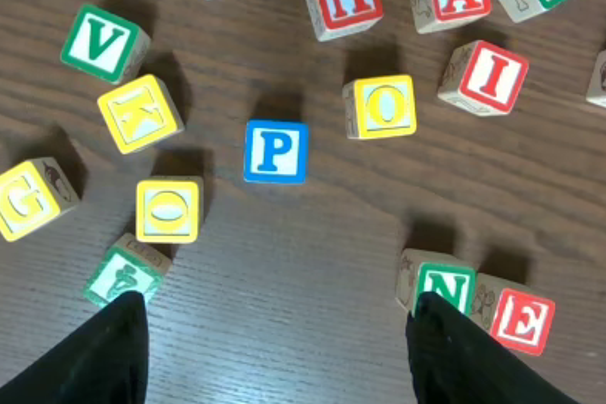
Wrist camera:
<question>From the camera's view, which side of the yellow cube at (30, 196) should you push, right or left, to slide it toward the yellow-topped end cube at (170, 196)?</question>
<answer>Left.</answer>
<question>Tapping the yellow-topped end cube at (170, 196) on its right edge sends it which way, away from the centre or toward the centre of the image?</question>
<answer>Away from the centre.</answer>
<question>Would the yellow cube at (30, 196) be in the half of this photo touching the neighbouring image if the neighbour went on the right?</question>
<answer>No.</answer>
